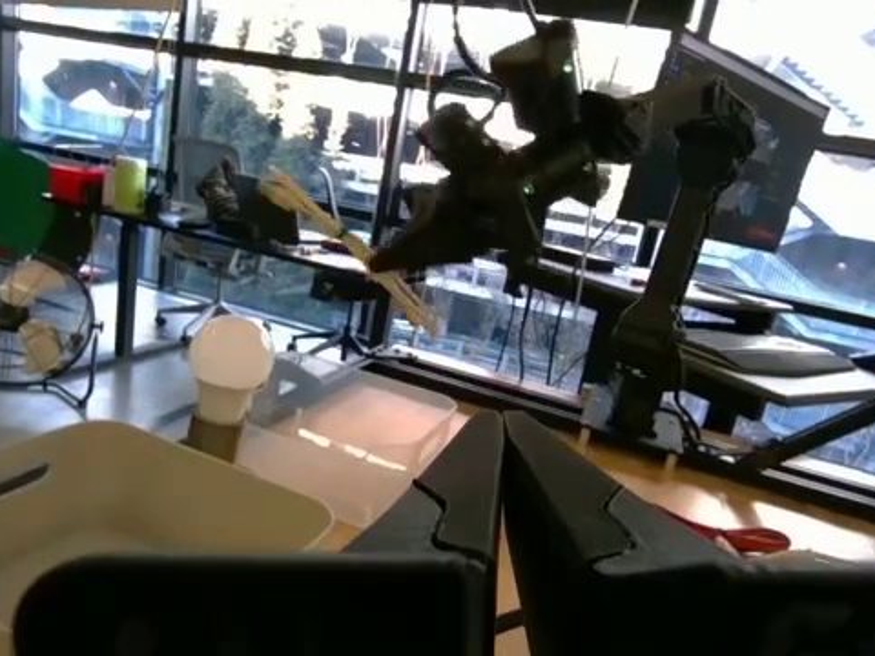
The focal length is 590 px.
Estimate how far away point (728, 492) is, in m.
0.674
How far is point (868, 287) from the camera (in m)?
3.003
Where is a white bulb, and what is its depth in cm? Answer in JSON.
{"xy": [230, 352], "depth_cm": 41.4}
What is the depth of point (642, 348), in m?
0.714
